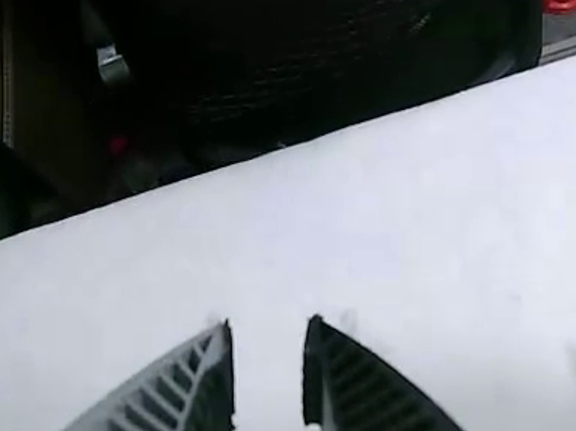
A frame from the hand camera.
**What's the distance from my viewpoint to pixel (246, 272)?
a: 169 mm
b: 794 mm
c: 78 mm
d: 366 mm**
d

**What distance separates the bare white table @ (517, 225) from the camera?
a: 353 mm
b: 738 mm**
a

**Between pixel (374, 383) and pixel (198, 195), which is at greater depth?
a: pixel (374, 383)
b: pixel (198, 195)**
b

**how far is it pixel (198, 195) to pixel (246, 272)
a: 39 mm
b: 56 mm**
b

